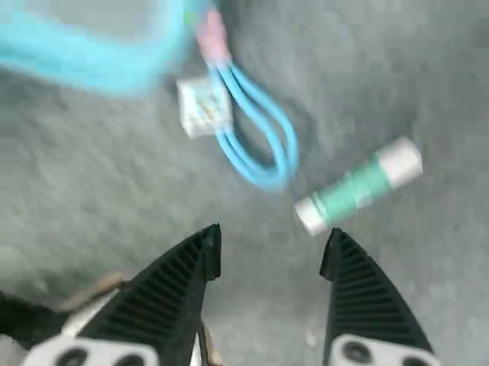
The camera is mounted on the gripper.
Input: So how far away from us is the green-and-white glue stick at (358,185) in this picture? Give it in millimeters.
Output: 232 mm
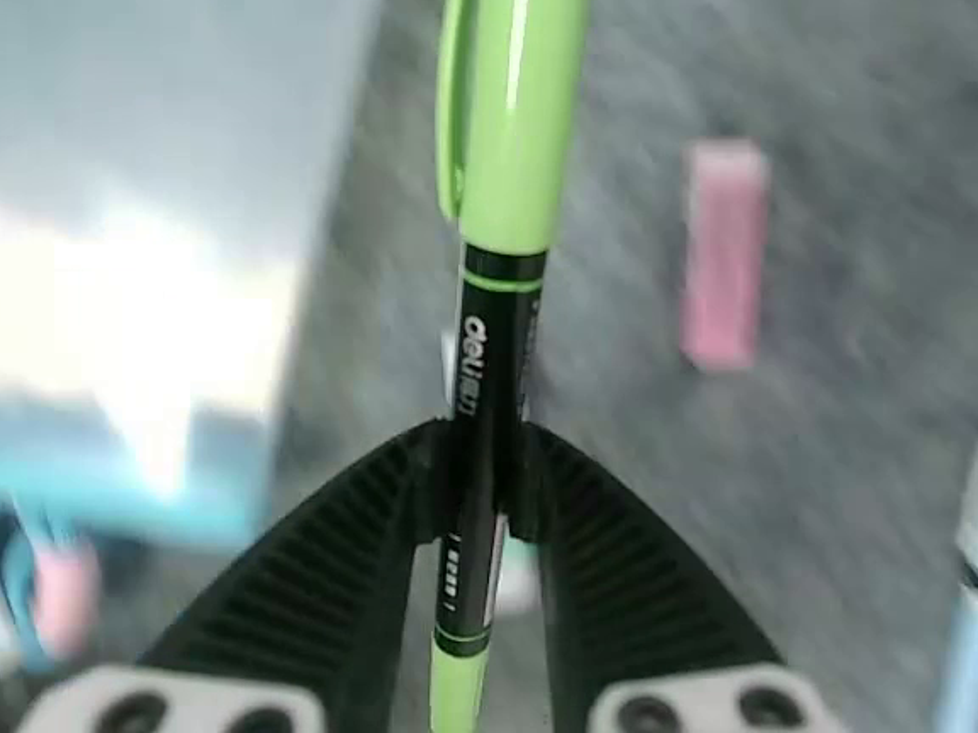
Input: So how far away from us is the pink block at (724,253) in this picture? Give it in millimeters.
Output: 213 mm
